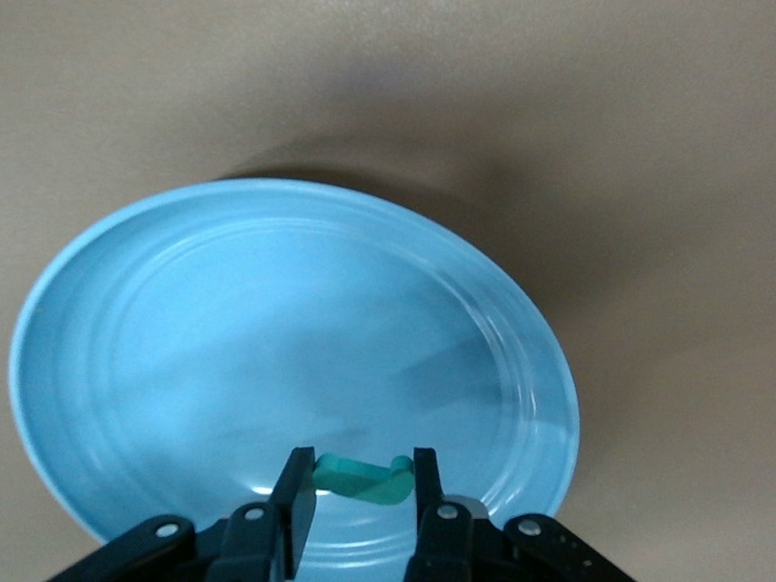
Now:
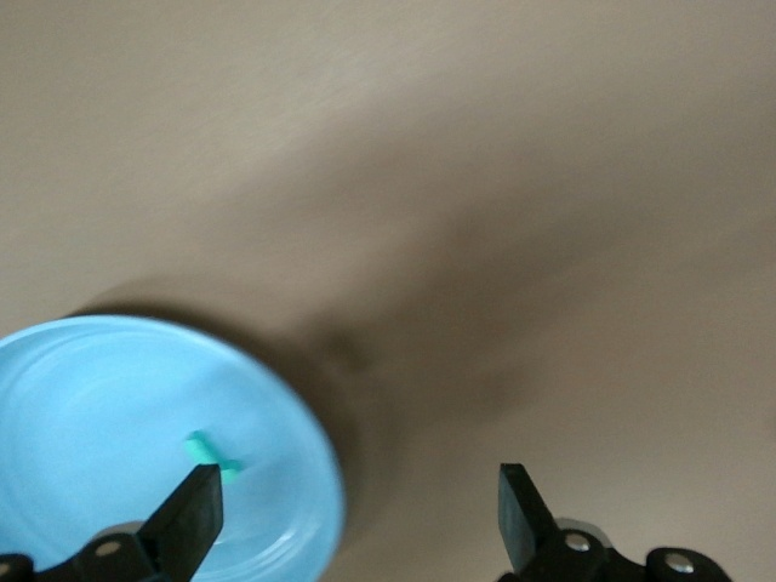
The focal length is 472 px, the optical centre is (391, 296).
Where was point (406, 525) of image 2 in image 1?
[602, 505]
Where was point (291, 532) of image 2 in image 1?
hidden
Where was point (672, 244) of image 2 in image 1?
out of view
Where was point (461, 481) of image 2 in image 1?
[691, 457]
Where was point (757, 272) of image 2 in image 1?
out of view
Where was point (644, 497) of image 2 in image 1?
out of view
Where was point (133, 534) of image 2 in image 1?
on the gripper
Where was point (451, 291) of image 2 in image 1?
out of view
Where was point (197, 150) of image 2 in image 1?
out of view
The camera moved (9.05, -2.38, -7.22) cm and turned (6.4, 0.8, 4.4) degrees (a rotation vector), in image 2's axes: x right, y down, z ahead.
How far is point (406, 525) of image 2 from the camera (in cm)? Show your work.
Same point in image 1: (602, 505)
Lens distortion: small
Without the rotation = (602, 505) rotated by (-6.4, -0.8, -4.4) degrees = (624, 552)
Disparity in x = 624 - 406 = 218 px
Pixels from centre = 624 - 391 = 233 px
Depth = (focal length * move right - pixels from centre * move ahead) / disparity = (472 * 9.05 - 233 * (-7.22)) / 218 = (4271.6 - (-1682.26)) / 218 = 5953.86 / 218 = 27.3 cm
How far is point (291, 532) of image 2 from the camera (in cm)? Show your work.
Same point in image 1: hidden, so can't triangulate
Estimated depth: about 25.7 cm
